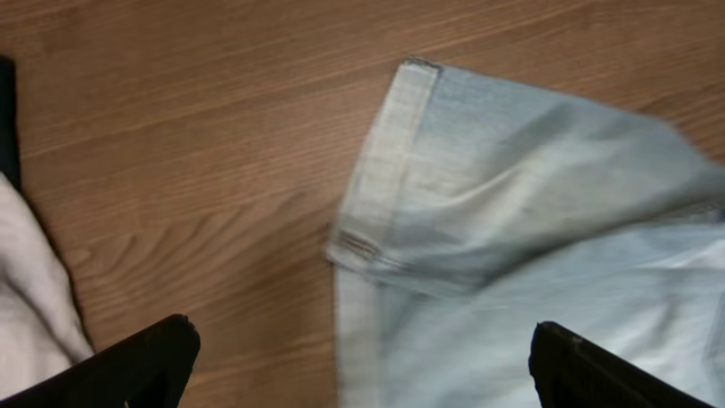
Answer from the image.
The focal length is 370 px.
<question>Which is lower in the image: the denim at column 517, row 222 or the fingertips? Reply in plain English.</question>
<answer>The fingertips are lower in the image.</answer>
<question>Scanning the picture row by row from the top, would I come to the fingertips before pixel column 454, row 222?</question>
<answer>No.</answer>
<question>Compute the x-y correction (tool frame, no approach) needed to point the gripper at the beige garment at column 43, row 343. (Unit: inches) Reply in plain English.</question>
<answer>Needs 9.2 inches to the left and 5.3 inches down to point at the beige garment.</answer>
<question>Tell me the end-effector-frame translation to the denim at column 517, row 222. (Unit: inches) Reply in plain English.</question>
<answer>In gripper coordinates, the offset from the fingertips to the denim at column 517, row 222 is 5.3 inches to the right, 3.3 inches down and 8.4 inches forward.</answer>
